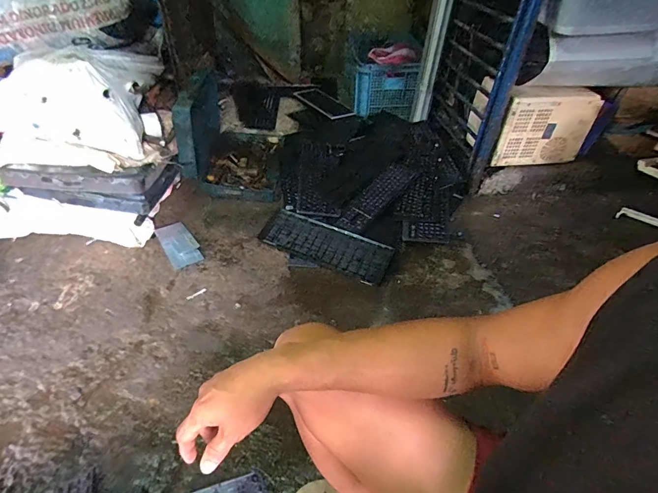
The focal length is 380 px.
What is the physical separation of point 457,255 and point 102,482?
3.677 ft

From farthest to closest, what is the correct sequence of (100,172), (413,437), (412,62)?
(412,62) → (100,172) → (413,437)

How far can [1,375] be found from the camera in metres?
0.913

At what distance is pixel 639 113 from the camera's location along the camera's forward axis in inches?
54.13

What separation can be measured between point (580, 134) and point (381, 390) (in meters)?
1.460

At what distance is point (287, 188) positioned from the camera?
1425 millimetres

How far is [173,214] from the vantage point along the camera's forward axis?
1369 millimetres

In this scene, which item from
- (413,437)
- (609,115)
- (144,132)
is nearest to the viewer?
(413,437)

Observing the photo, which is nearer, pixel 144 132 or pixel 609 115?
pixel 144 132

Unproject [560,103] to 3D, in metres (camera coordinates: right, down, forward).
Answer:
(0.807, -0.497, 1.320)

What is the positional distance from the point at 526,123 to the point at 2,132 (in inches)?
65.71

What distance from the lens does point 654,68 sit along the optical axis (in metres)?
1.254

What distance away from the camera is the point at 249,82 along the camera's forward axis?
2.145 meters

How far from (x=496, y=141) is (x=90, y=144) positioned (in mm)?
1364

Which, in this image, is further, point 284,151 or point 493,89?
point 284,151

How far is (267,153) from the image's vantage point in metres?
1.583

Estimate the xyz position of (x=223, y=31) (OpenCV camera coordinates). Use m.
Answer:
(-0.557, -1.138, 2.001)

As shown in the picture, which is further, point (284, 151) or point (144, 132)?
point (284, 151)

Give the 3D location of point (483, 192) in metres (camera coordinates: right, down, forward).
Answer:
(0.617, -0.216, 1.518)

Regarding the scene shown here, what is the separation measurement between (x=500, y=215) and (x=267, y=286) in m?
0.943

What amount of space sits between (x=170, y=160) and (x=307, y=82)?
1.240 m

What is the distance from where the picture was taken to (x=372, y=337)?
0.418 m

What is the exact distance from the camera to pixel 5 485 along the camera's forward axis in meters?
0.734
